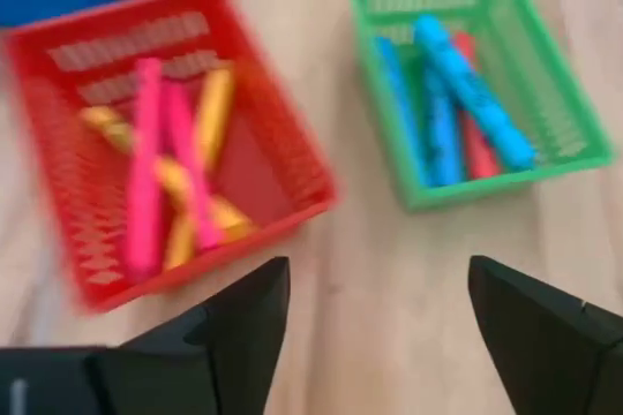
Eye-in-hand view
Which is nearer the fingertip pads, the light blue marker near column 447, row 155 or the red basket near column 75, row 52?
light blue marker
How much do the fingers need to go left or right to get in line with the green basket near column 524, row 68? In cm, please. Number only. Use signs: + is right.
+9.9
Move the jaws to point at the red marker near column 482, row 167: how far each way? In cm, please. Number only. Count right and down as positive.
(+7.0, -0.3)
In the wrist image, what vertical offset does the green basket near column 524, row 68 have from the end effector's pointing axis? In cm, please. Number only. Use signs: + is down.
-6.0
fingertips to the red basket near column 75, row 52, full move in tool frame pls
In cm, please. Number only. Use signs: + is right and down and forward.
(-15.8, -6.8, +11.9)
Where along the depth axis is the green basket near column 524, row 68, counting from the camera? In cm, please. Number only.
23.2
